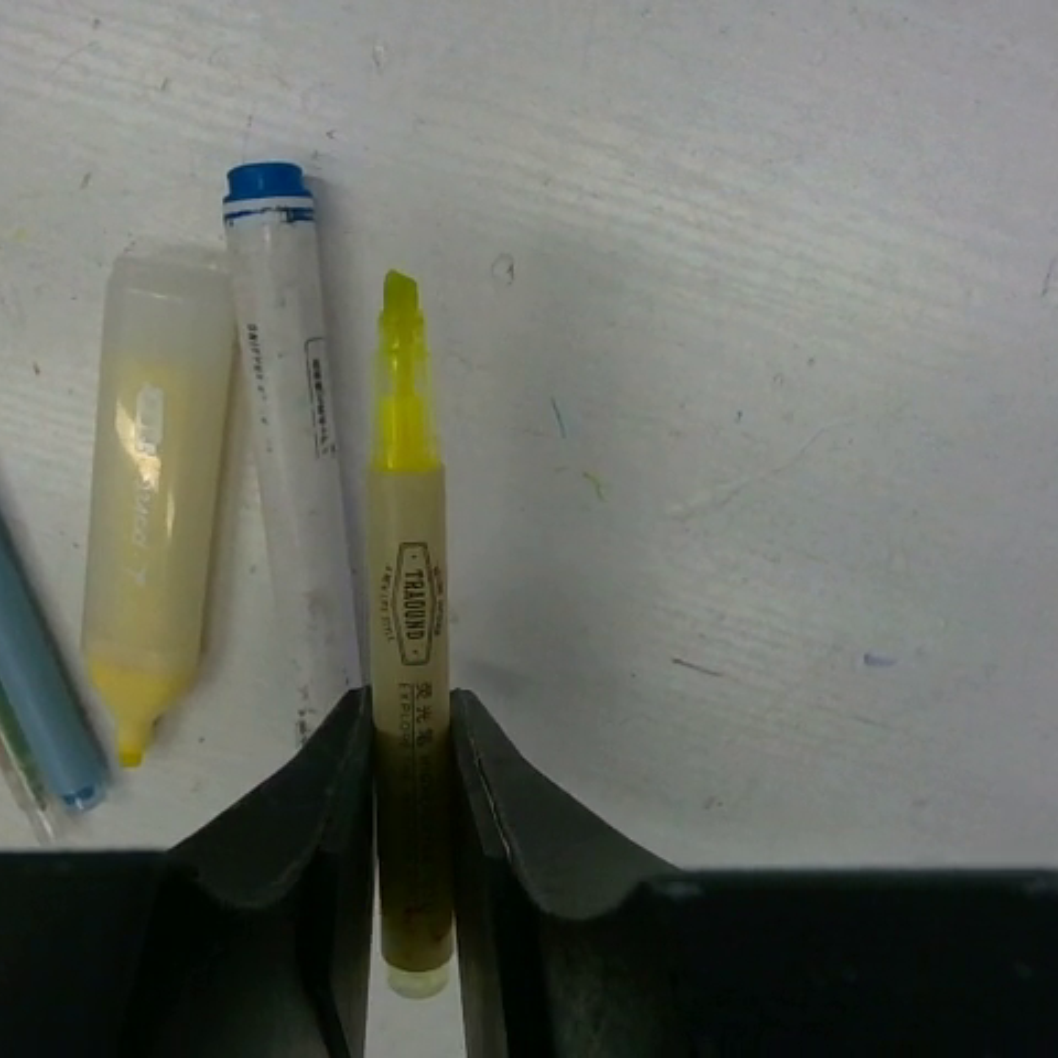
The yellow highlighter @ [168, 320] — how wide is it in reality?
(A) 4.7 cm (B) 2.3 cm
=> B
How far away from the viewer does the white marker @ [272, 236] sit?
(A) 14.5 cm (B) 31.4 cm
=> A
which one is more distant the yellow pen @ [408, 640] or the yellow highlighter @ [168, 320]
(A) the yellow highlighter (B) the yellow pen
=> A
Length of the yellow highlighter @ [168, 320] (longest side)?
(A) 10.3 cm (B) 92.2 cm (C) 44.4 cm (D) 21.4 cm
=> A
